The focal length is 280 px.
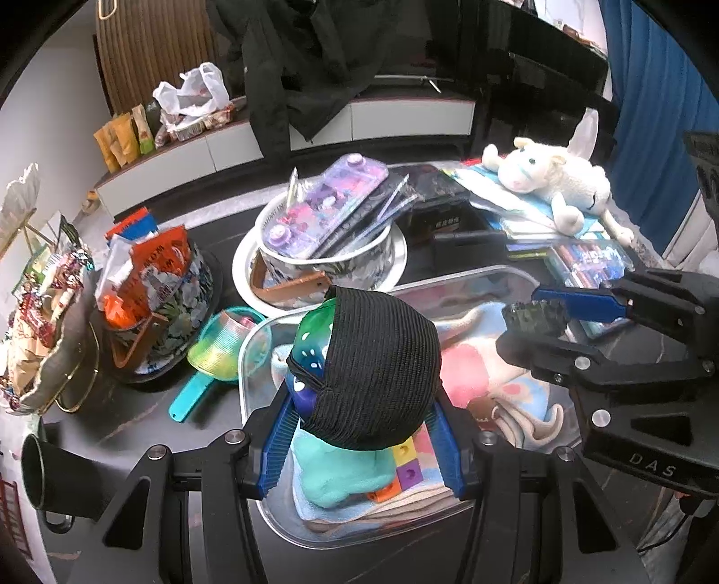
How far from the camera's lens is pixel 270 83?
0.76 meters

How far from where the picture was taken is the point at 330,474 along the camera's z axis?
13.5 cm

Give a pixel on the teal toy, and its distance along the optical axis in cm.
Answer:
[342, 471], 13.3 cm

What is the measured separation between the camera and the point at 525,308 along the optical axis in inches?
5.64

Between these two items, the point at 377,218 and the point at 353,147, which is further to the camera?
the point at 353,147

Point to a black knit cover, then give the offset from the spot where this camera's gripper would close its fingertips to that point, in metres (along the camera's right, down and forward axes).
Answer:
(381,368), offset (0.007, -0.016, -0.038)

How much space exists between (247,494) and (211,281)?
0.28 m

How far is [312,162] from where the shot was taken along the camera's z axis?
1108 mm

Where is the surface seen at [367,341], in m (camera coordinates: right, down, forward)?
(0.002, 0.010, 0.095)

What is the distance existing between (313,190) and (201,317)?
18.8 centimetres

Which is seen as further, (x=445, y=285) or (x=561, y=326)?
(x=445, y=285)

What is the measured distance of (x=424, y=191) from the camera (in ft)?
1.03

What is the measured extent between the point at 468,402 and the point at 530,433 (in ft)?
0.20

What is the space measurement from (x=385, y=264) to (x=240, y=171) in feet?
3.53

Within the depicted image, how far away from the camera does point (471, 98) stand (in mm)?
1044

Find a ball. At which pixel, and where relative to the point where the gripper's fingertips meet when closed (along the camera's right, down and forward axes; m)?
[314,345], offset (-0.016, -0.023, -0.033)

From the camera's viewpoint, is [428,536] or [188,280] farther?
[188,280]

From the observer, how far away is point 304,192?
293mm

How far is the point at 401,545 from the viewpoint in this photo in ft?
0.54

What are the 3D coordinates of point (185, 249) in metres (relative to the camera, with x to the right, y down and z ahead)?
(-0.176, -0.063, 0.235)
